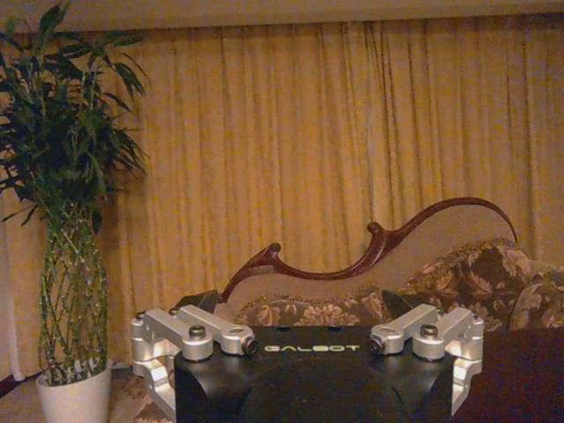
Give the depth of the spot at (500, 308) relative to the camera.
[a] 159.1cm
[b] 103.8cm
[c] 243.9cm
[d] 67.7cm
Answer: [a] 159.1cm
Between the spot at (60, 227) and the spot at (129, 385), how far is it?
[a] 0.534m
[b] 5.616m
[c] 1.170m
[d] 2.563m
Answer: [c] 1.170m
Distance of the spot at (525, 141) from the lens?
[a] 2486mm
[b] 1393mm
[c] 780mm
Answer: [a] 2486mm
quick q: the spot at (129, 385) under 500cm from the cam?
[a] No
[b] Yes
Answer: [b] Yes
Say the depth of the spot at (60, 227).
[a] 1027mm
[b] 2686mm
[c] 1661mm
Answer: [c] 1661mm
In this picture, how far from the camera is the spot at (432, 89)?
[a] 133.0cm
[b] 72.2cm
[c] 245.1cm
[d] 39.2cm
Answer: [c] 245.1cm
